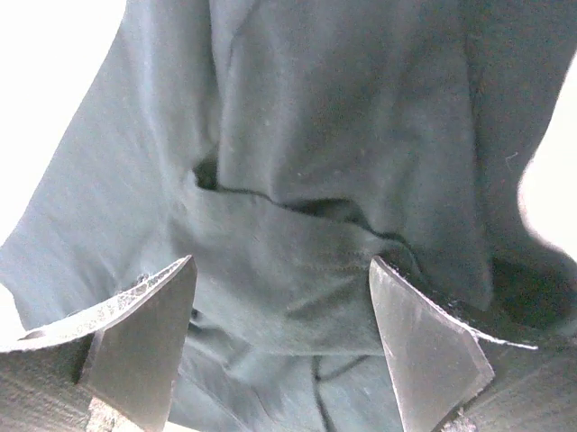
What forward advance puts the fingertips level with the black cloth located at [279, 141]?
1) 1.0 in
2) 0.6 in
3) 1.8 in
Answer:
1
